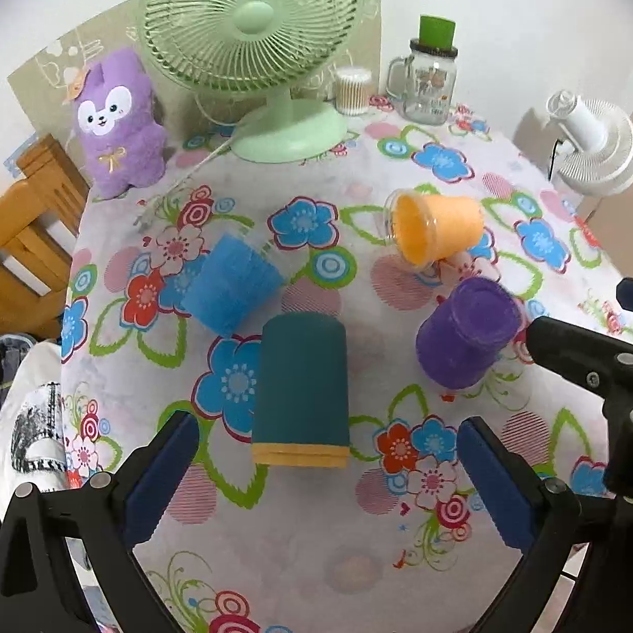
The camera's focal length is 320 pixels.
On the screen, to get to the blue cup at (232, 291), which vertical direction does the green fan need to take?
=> Down
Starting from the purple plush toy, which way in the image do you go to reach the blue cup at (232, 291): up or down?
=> Down
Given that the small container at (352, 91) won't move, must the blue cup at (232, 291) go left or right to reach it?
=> Right
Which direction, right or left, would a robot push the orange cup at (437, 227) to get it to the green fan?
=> Left
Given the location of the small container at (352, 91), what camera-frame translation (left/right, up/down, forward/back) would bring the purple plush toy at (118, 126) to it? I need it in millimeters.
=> Right by 318 mm / up by 98 mm / forward by 102 mm
